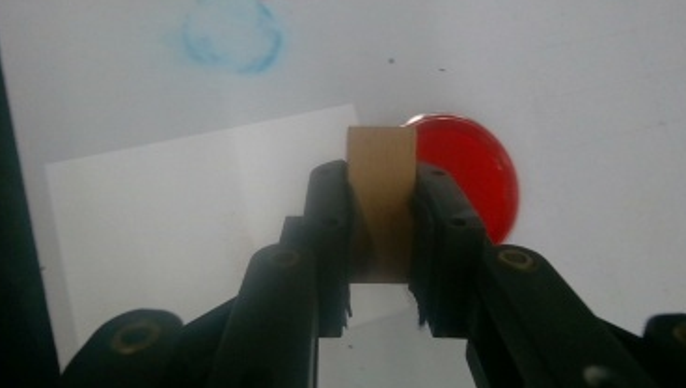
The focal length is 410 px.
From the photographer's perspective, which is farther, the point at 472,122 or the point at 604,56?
the point at 604,56

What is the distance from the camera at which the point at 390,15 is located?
21.9 cm

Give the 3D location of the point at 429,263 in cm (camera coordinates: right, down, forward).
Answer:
(1.7, 1.3, 7.9)

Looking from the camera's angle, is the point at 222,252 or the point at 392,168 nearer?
the point at 392,168

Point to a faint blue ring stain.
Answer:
(233, 32)

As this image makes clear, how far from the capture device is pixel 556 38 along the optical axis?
23.6 centimetres

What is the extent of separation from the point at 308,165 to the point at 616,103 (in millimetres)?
188

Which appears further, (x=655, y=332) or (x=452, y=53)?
(x=452, y=53)

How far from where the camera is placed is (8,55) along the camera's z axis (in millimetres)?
185

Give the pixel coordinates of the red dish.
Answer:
(476, 180)

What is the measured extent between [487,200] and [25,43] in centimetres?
23.4

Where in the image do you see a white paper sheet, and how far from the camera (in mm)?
(183, 204), 191 mm

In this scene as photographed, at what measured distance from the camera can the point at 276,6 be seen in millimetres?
209

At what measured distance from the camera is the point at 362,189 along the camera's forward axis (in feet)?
0.300

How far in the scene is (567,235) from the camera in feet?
0.735

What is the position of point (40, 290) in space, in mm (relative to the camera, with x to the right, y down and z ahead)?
(-132, 42, 177)

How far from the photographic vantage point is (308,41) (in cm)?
21.0

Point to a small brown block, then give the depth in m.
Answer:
(381, 185), 0.091 m

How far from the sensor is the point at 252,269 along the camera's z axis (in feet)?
0.227

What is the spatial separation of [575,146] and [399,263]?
0.187m
